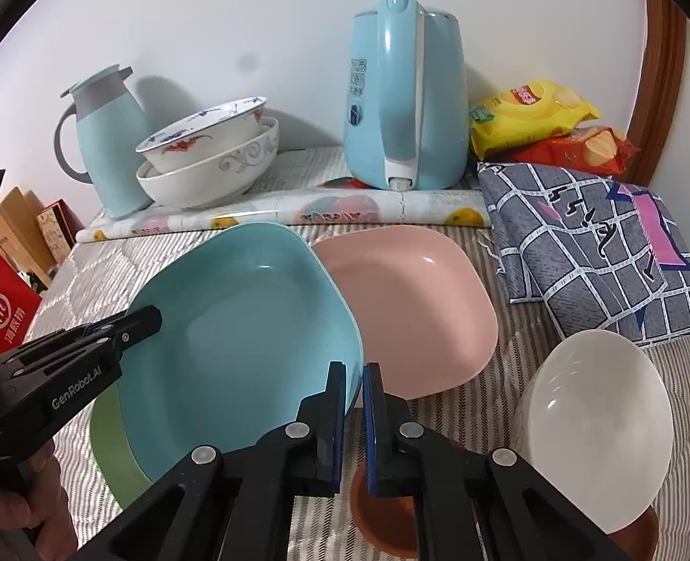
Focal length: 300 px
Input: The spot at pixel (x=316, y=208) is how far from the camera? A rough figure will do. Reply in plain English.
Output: Close to 28 cm.
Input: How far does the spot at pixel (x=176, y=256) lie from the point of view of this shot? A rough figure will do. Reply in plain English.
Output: Looks like 30 cm.
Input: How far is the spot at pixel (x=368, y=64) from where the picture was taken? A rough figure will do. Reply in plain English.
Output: 23 cm.
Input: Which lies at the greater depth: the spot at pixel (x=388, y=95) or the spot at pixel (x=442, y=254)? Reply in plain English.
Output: The spot at pixel (x=442, y=254) lies farther out.
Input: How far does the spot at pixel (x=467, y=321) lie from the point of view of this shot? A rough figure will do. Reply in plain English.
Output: I'd say 20 cm.
